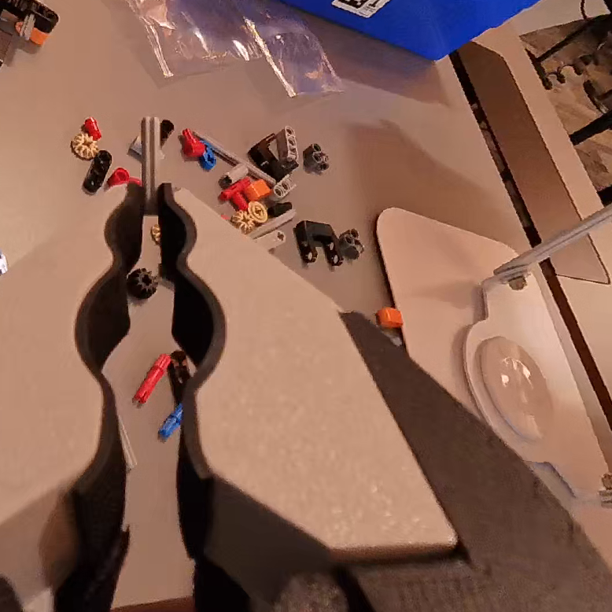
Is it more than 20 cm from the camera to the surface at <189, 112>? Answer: Yes.
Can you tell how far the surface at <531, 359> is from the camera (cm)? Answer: That's 45.7 cm.
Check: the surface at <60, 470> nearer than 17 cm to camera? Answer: Yes.
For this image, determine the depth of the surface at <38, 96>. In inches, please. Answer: It's 10.3 in away.
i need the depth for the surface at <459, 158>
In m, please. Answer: About 0.528 m from the camera.
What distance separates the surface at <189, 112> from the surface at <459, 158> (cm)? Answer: It's about 26.4 cm.
